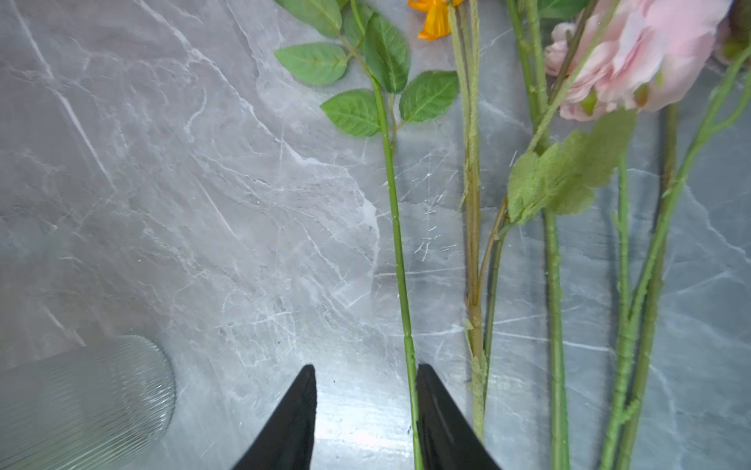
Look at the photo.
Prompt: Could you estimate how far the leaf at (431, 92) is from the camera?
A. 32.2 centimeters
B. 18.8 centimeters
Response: B

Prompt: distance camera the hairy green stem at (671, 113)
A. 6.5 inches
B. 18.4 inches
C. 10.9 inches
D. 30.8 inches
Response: A

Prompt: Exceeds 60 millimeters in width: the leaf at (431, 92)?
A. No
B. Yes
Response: A

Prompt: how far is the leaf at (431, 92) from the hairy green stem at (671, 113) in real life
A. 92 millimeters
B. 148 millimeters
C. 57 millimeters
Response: B

